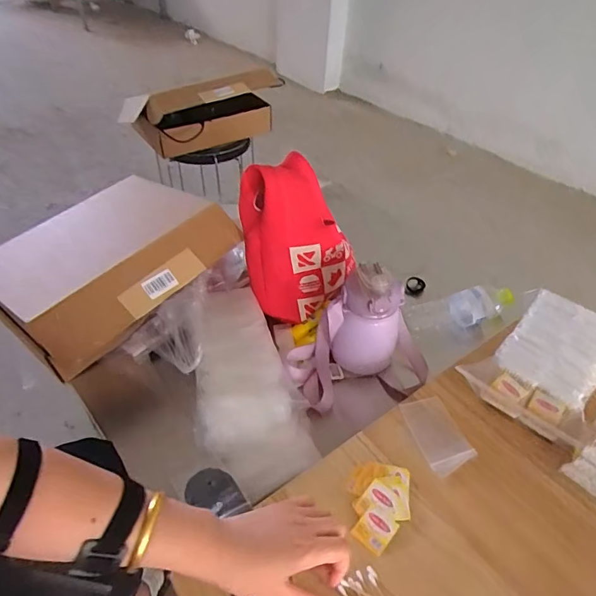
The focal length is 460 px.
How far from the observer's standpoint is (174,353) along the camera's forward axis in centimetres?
67.6

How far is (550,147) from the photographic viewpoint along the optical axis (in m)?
2.044

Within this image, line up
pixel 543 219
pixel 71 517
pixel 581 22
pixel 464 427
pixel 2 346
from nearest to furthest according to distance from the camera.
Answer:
pixel 71 517, pixel 464 427, pixel 2 346, pixel 581 22, pixel 543 219

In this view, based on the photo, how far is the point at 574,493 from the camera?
56.6cm

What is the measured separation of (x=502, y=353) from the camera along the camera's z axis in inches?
25.02

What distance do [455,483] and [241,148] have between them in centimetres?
108.1

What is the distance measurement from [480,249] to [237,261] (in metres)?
1.500

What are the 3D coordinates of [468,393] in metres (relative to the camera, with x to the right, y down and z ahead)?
(0.247, 0.138, 0.660)

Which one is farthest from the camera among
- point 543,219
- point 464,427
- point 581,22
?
point 543,219

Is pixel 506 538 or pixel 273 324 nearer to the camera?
pixel 506 538

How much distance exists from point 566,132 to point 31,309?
2.154 meters

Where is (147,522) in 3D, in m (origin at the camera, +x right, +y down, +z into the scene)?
(-0.128, 0.191, 0.389)

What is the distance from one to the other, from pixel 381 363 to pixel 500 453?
214mm

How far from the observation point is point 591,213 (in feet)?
6.120

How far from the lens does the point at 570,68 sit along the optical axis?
5.951 ft

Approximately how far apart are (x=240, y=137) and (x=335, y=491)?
41.31 inches

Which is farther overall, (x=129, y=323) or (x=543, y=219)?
(x=543, y=219)

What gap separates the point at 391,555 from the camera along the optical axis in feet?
1.673

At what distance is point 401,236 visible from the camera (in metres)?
1.210

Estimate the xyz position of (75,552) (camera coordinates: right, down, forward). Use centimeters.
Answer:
(-17.6, 20.0, 35.9)

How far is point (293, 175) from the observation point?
0.733 m

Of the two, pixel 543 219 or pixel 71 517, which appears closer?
pixel 71 517

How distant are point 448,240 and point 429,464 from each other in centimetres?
165.4
